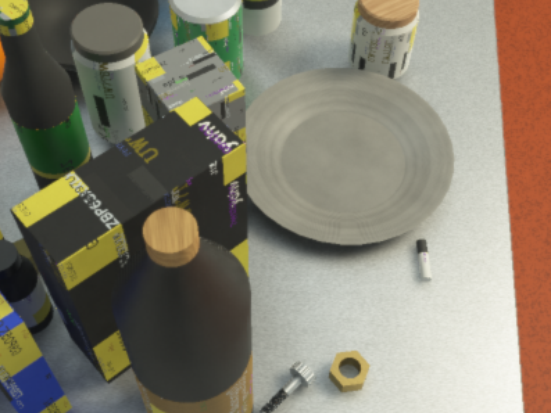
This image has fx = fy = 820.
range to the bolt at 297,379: 72.1 centimeters.
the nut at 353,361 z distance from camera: 73.7 centimeters.
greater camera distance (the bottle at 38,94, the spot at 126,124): The spot at 126,124.
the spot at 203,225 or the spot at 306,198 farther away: The spot at 306,198.
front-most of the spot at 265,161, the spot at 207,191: The spot at 207,191.
